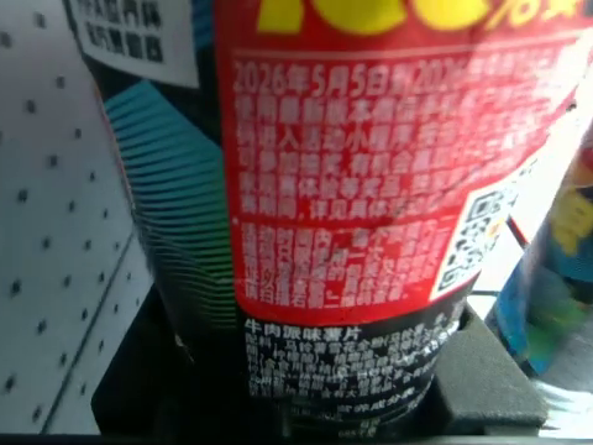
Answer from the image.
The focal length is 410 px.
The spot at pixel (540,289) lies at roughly 19.3 cm from the camera.
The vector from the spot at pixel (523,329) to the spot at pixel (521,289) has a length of 1.9 cm.
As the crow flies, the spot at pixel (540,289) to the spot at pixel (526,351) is 3.5 cm.
